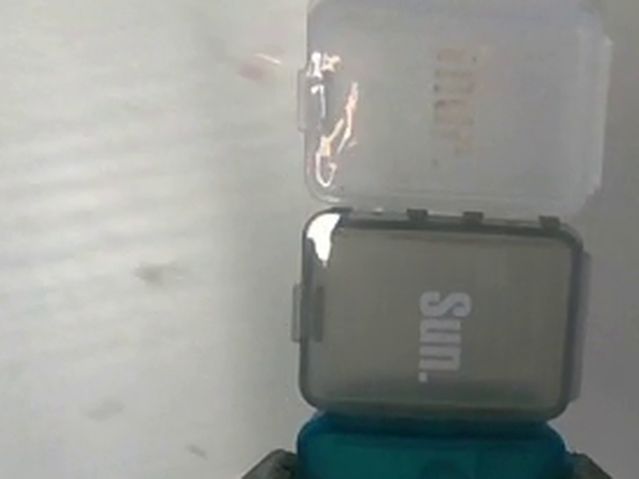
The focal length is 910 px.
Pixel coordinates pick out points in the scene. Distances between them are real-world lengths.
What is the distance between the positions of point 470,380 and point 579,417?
5.2 cm

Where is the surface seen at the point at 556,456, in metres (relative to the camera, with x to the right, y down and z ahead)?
(0.036, 0.032, 0.130)

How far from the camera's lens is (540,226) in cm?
13.1

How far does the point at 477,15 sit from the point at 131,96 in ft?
0.241

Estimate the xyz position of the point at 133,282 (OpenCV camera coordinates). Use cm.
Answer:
(-3.5, 0.9, 18.1)

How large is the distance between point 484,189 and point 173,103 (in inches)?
2.74

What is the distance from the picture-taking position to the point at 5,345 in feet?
0.612

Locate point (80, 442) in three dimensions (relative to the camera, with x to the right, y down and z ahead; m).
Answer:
(-0.048, 0.042, 0.187)

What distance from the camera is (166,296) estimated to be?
0.180 meters

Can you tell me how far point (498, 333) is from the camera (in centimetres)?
13.0

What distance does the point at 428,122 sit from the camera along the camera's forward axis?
0.130m

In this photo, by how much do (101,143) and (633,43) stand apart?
9.9 centimetres

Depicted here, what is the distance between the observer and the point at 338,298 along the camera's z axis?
0.430 feet

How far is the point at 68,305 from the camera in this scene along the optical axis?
7.23 inches

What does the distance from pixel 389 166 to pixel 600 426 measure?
76mm

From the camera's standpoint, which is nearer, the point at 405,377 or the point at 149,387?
the point at 405,377

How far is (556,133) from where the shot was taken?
0.425 feet

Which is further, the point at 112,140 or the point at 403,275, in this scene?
the point at 112,140

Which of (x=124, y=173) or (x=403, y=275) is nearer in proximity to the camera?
(x=403, y=275)

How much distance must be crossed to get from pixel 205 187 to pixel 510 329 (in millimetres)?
71

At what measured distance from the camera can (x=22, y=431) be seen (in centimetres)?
18.8
